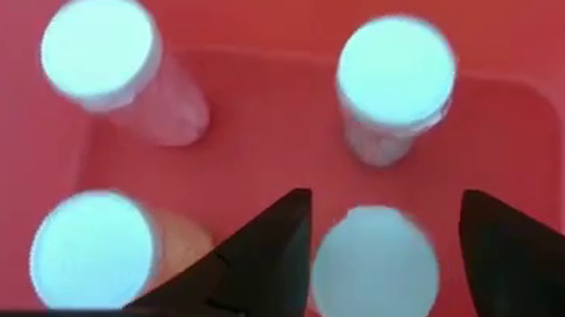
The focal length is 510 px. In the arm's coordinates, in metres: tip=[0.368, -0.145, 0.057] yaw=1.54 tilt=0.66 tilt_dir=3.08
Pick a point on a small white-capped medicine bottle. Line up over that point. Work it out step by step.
Small white-capped medicine bottle: pixel (395, 78)
Spot straight below the gripper: (386, 222)
Offset right in the picture ≈ 0.002 m
Offset up in the picture ≈ 0.032 m
Picture right, in the arm's axes = (cos(yaw), sin(yaw)) = (cos(1.54), sin(1.54)) = (0.031, 1.000)
Picture up, in the arm's axes = (-sin(yaw), cos(yaw)) = (-1.000, 0.031)
Move = offset right × picture right + offset up × picture up = 0.002 × (0.031, 1.000) + 0.032 × (-1.000, 0.031) = (-0.032, 0.003) m
Goal = tip + move = (0.368, -0.145) + (-0.032, 0.003) = (0.336, -0.142) m
Distance to move = √((-0.032)² + 0.003²) = 0.032 m
Lined up before the move (within 0.02 m)? 0.032 ≥ 0.02, so no
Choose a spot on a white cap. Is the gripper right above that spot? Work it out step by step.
White cap: pixel (93, 255)
Spot straight below the gripper: (386, 222)
Offset right in the picture ≈ -0.062 m
Offset up in the picture ≈ -0.007 m
Picture right, in the arm's axes = (cos(yaw), sin(yaw)) = (cos(1.54), sin(1.54)) = (0.031, 1.000)
Picture up, in the arm's axes = (-sin(yaw), cos(yaw)) = (-1.000, 0.031)
Move = offset right × picture right + offset up × picture up = -0.062 × (0.031, 1.000) + (-0.007) × (-1.000, 0.031) = (0.005, -0.062) m
Goal = tip + move = (0.368, -0.145) + (0.005, -0.062) = (0.373, -0.207) m
Distance to move = √(0.005² + (-0.062)²) = 0.062 m
Lined up (within 0.02 m)? 0.062 ≥ 0.02, so no
